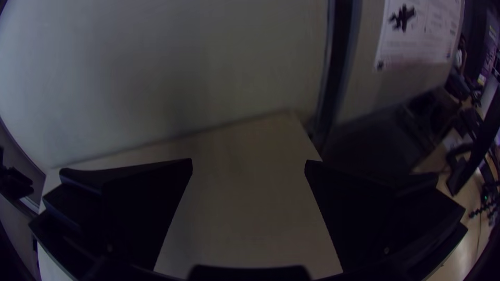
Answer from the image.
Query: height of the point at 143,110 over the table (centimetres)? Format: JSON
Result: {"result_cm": 11.6}
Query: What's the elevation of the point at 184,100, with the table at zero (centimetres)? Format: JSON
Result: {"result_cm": 11.1}
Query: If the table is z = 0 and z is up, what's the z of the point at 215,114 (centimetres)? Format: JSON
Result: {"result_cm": 4.1}
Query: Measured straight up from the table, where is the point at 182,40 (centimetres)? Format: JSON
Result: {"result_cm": 26.9}
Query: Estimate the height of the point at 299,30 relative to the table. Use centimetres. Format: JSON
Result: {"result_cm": 24.2}
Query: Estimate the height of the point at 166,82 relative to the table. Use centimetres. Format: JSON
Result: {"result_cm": 17.4}
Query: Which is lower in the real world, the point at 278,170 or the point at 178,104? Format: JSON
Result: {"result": "point at 278,170"}
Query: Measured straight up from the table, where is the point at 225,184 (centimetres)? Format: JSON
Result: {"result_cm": 0.0}
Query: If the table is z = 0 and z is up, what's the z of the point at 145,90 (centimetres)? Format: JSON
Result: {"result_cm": 17.2}
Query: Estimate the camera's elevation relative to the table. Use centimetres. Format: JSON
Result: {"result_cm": 37.6}
